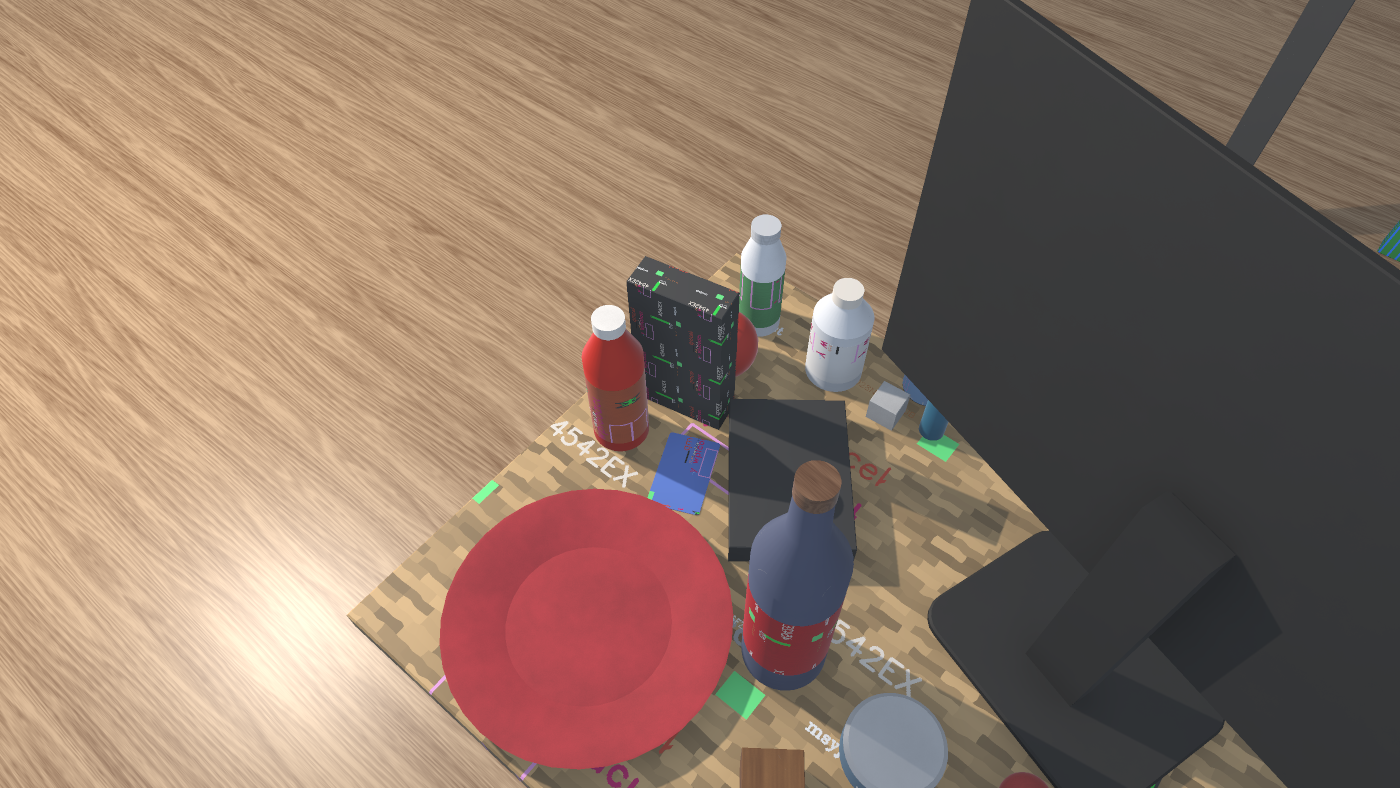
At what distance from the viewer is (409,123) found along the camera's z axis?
7.580 ft

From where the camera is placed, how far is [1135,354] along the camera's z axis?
1.964ft

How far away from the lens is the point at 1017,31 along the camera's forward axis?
565 millimetres

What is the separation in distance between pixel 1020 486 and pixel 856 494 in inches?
7.78

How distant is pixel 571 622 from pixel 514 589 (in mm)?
63

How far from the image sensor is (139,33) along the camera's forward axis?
2519mm

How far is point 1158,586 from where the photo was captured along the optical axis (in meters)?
0.638

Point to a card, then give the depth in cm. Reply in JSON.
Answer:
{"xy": [684, 473], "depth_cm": 95.4}

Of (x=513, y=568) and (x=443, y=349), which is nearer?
(x=513, y=568)

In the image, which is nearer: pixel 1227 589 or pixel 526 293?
pixel 1227 589

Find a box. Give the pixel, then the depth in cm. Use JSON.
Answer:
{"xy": [775, 460], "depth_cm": 92.8}

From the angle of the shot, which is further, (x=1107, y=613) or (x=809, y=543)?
(x=1107, y=613)

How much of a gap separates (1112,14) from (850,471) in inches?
86.86

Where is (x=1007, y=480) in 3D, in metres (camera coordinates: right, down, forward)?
(0.256, 0.072, 0.790)

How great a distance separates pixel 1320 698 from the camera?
0.592 metres

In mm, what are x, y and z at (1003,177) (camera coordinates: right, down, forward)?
(202, -144, 632)

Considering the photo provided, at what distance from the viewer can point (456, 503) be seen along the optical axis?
1.711m

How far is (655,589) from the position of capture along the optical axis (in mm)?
879

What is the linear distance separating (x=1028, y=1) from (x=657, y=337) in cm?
219.2
